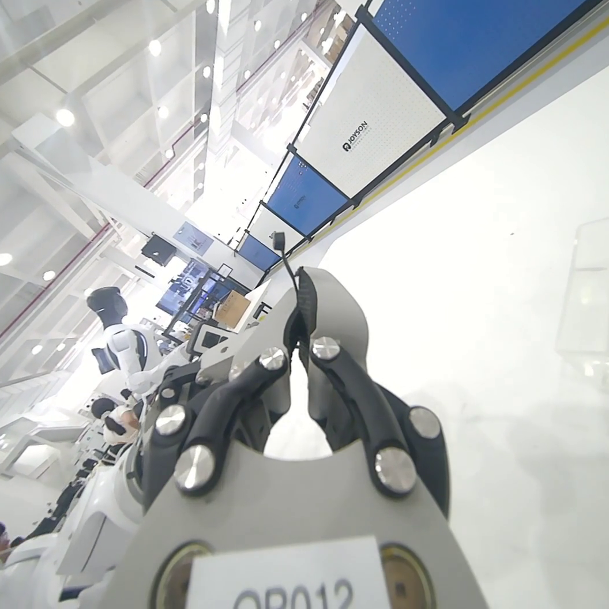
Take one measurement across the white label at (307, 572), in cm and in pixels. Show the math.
Physical size: about 3.4 cm
Endpoints: (191, 572), (382, 572)
Size in the image = 382 - 191 = 191 px
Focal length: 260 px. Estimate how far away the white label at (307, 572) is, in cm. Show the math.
Depth = focal length * physical size / size in the image = 260 * 3.4 / 191 = 4.6 cm
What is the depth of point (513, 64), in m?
1.631
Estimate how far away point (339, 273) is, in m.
0.602
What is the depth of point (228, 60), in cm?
451.7
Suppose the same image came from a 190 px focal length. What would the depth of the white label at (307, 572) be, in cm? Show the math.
Depth = focal length * physical size / size in the image = 190 * 3.4 / 191 = 3.4 cm
